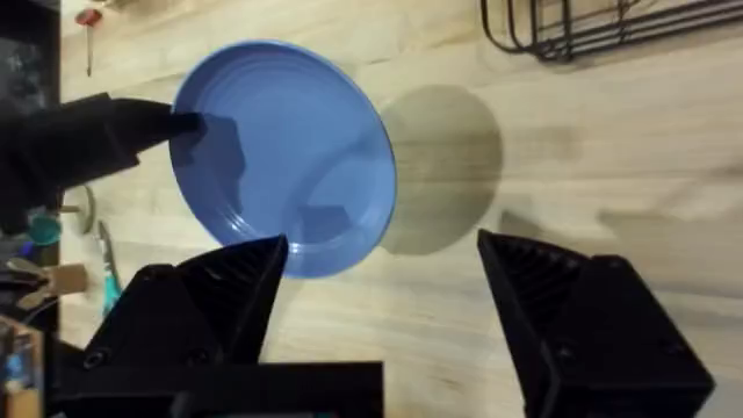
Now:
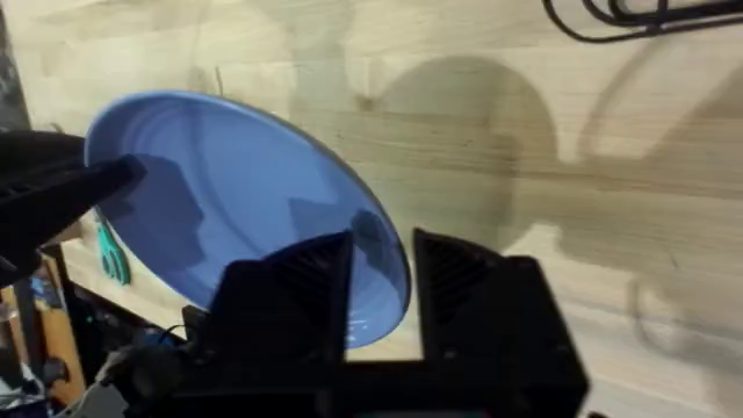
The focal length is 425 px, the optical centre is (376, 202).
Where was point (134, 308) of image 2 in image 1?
hidden
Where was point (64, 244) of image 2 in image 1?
[64, 300]
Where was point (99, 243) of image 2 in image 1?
[104, 292]
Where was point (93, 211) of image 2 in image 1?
[105, 261]
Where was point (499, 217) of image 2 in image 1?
[476, 215]
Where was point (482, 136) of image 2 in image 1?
[460, 152]
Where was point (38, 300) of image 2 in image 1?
[10, 381]
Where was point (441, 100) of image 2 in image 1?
[428, 128]
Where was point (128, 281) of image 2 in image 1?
hidden
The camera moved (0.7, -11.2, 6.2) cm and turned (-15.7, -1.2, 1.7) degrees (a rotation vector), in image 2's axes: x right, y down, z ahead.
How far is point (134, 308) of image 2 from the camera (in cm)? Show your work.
Same point in image 1: hidden, so can't triangulate
Estimated depth ≈ 75.7 cm
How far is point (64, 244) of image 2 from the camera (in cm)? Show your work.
Same point in image 1: (64, 300)
Lens distortion: small
With the camera's turn undone = (64, 300) rotated by (15.7, 1.2, -1.7) degrees = (87, 190)
Shift in y = 190 - 244 = -54 px
Pixels from centre = 190 - 202 = -12 px
Depth = (focal length · move down - pixels from centre · move ahead) / shift = (425 · (-11.2) - (-12) · 6.2) / (-54) = (-4760 - (-74.4)) / (-54) = -4685.6 / (-54) = 86.8 cm
